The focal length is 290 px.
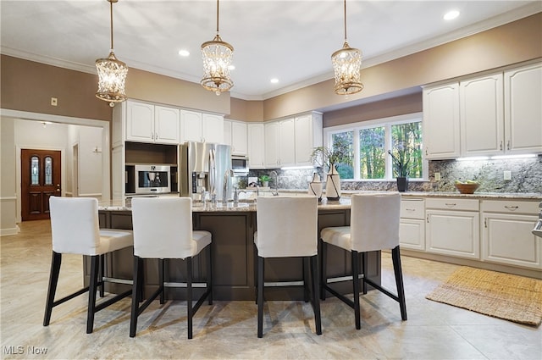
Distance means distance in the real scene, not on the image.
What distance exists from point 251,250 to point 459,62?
11.8 feet

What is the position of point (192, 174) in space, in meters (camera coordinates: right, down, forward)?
(-1.43, -0.11, 5.32)

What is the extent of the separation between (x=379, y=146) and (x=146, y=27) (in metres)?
4.07

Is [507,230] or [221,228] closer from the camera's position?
[221,228]

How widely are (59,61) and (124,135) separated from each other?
4.76 ft

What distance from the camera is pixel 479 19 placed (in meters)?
3.53

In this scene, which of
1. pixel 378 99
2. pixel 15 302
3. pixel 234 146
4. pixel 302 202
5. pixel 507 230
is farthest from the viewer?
pixel 234 146

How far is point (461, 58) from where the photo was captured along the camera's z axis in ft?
12.4

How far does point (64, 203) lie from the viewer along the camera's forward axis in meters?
2.19

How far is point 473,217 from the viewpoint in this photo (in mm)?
3535

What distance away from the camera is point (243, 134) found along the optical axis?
22.0ft

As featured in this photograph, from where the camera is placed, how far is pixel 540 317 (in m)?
2.30

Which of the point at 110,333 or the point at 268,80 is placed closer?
the point at 110,333

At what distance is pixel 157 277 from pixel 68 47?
3.62 m

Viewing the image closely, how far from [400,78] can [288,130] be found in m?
2.49

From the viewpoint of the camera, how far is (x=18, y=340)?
2043mm

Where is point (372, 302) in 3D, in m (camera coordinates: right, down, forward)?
(0.91, 1.11, 2.63)

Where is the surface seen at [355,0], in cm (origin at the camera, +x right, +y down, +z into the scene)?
(90, -192, 313)

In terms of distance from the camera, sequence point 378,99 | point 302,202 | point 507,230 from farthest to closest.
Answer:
point 378,99
point 507,230
point 302,202

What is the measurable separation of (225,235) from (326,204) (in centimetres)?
95

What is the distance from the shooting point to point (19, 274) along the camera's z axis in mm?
3447

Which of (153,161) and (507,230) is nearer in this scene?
(507,230)

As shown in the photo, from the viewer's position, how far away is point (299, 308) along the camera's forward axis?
8.29 ft
